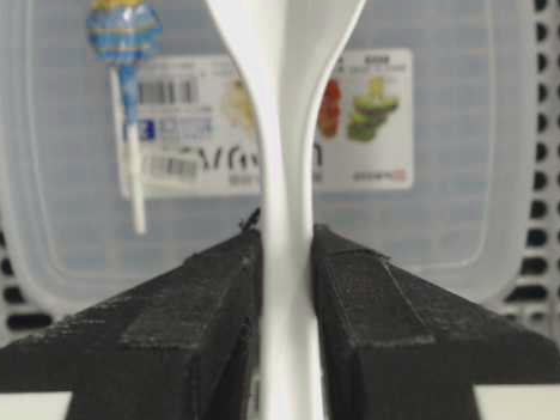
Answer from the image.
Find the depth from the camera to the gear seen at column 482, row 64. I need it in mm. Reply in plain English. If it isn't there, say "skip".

skip

